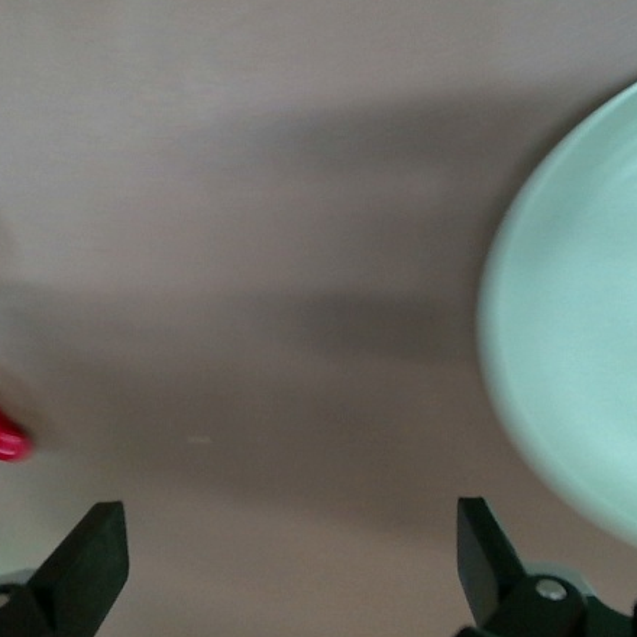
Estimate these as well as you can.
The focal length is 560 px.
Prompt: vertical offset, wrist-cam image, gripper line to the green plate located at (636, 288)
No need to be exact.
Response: Up by 6 cm

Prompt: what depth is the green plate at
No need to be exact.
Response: 25 cm

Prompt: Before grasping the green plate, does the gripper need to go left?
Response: No

